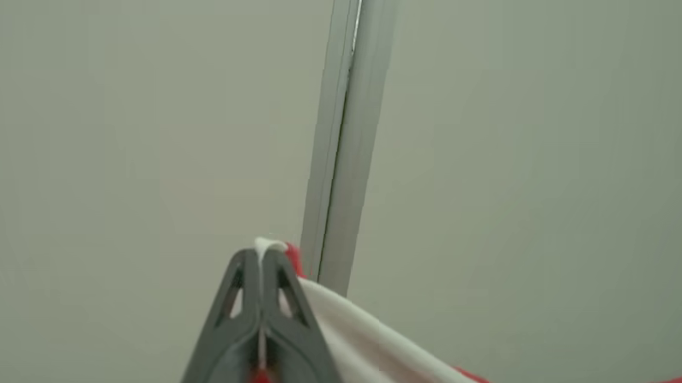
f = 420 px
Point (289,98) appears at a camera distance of 0.467 meters.
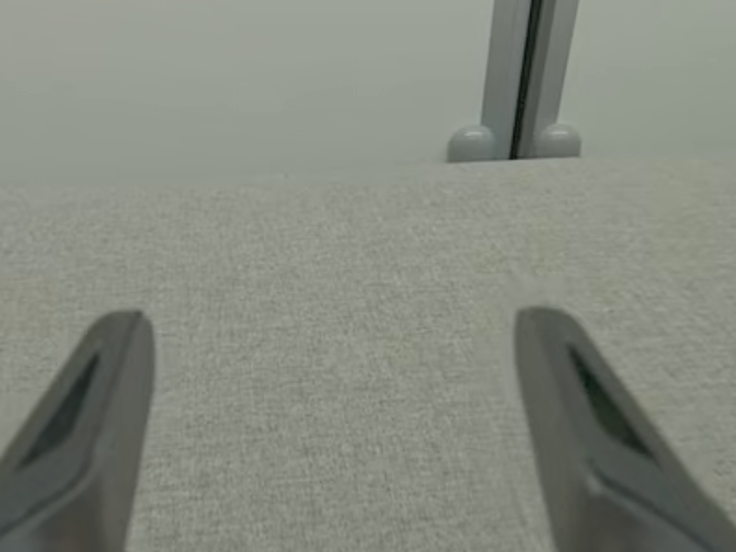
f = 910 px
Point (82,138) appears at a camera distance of 0.716 meters.
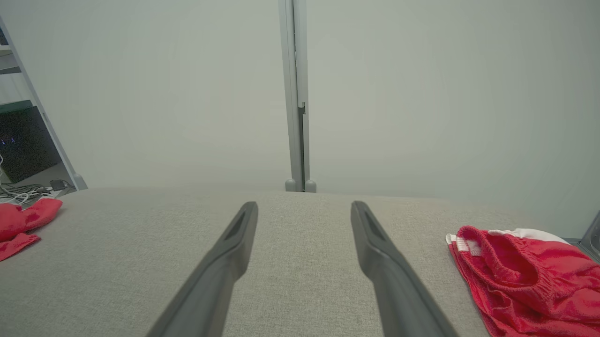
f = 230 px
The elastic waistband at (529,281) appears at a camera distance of 0.218 meters.
